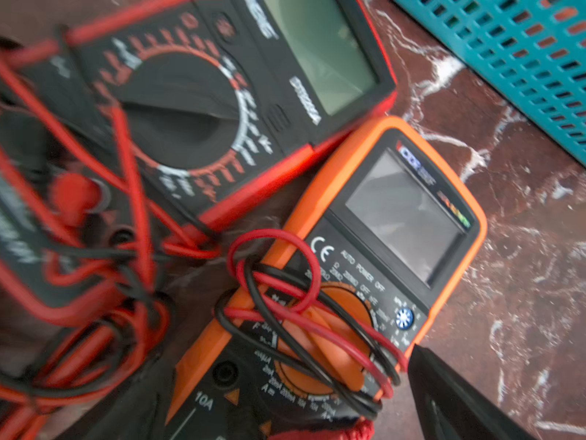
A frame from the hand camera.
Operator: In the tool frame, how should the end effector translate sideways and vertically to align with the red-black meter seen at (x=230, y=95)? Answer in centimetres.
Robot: left by 2.6 cm / up by 8.5 cm
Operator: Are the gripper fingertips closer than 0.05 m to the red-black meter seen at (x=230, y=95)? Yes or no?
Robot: no
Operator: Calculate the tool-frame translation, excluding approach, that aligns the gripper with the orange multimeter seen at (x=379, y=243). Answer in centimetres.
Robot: right by 3.9 cm / up by 3.0 cm
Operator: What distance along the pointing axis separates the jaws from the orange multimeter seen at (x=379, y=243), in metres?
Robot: 0.030 m
